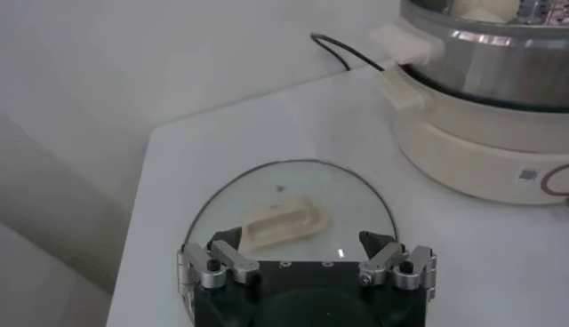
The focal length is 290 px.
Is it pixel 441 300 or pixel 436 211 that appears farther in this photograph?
pixel 436 211

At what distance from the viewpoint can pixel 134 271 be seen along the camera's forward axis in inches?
15.51

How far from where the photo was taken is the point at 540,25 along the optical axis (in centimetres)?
22.6

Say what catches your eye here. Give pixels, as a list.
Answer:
- glass lid (293, 209)

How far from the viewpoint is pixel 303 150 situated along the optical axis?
0.489 metres

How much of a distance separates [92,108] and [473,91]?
2.054 feet

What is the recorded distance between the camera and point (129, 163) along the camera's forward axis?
0.657 metres

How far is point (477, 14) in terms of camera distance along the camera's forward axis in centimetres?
37.5

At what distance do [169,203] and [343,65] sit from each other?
1.485ft

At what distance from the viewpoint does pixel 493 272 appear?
30.6cm

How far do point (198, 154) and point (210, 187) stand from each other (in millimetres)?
94

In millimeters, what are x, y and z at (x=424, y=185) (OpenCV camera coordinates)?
(190, 23, 397)

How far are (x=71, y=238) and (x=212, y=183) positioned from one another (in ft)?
1.758

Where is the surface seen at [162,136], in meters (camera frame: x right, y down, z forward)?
(-0.250, -0.065, 0.598)

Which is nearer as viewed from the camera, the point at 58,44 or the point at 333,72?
the point at 58,44

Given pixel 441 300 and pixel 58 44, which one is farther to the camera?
pixel 58 44

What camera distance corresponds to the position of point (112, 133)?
23.81 inches

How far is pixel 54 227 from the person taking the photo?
0.717m
